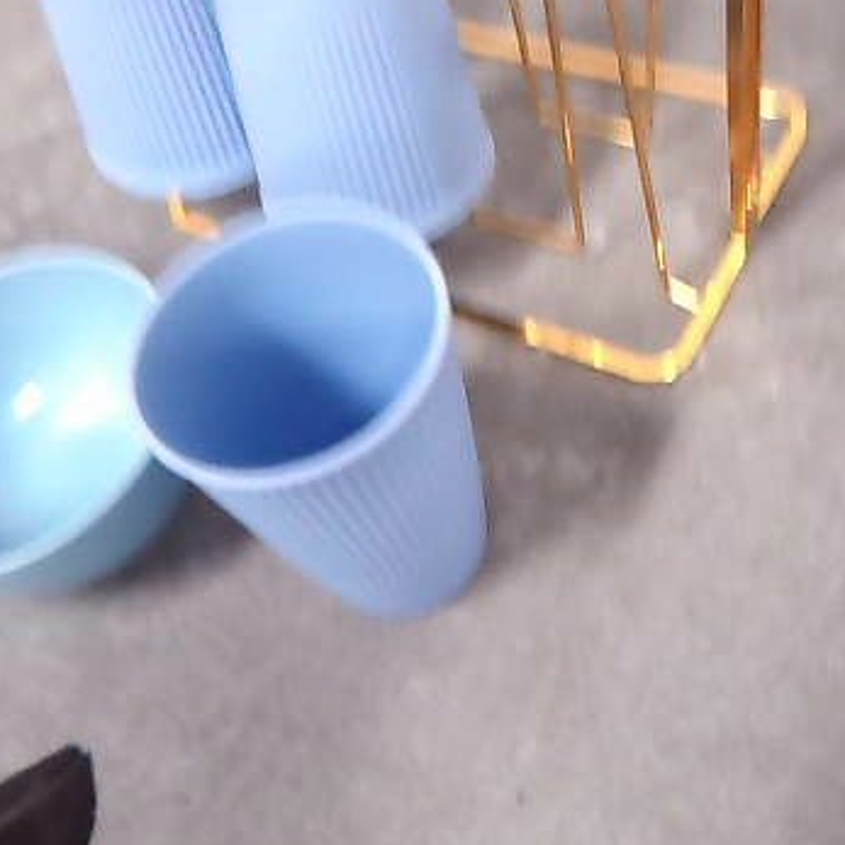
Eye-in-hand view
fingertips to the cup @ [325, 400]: 228mm
